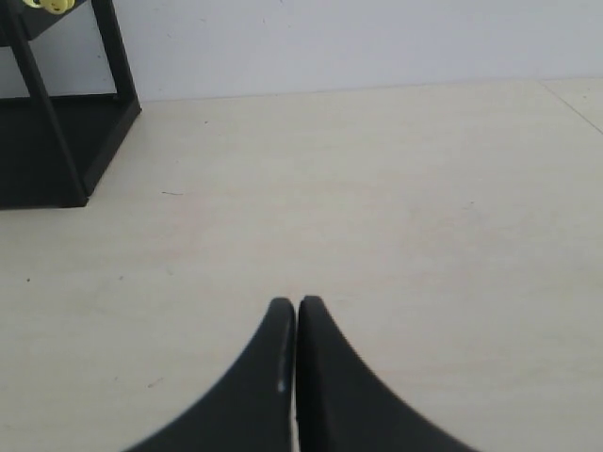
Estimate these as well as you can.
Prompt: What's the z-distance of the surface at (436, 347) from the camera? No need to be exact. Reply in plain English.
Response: Maybe 31 centimetres.

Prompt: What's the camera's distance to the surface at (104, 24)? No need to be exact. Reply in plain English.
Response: Roughly 55 centimetres from the viewpoint.

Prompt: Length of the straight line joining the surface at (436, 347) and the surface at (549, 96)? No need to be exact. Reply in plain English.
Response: They're about 45 centimetres apart.

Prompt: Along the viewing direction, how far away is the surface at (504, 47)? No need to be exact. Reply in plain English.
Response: The surface at (504, 47) sits about 63 centimetres away.

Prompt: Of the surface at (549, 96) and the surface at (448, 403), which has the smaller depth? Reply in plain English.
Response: The surface at (448, 403), I think.

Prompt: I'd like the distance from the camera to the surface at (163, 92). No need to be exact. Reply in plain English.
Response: 65 centimetres or so.

